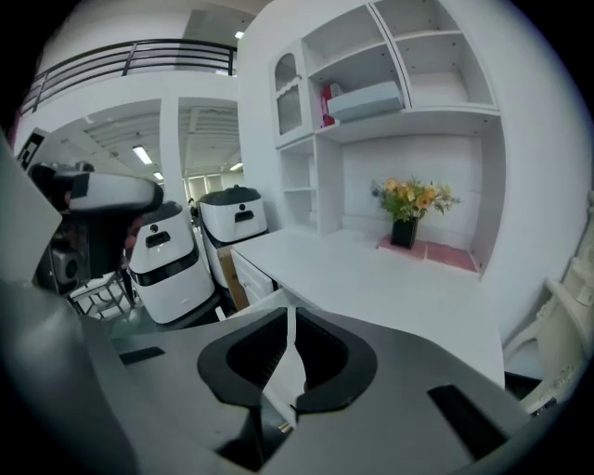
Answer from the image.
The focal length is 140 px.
Is the spot at pixel 223,293 in front of the flower pot at 406,227, as seen from the camera?
nope

Distance, the spot at pixel 223,293 to the spot at pixel 178,327? Tell me briefly.
roughly 47.8 centimeters

Please tell me the depth of the spot at pixel 334,297 as seen from the camera. Tell me briefly.
Maybe 32.8 centimeters.

Checking: how far is the spot at pixel 377,252 from my camera right now? Tell me briefly.
50.4 centimeters, roughly.

The spot at pixel 334,297 and the flower pot at 406,227: distance? Tell me briefly.
My estimate is 39.4 centimeters.

Estimate how far the spot at pixel 286,136 lies from the spot at pixel 413,153 in the physical scene. Tell me briefly.
62.8 centimeters or so.

I want to know how far the spot at pixel 243,259 is from the camera. Tell me briefly.
I'd estimate 60.1 centimeters.

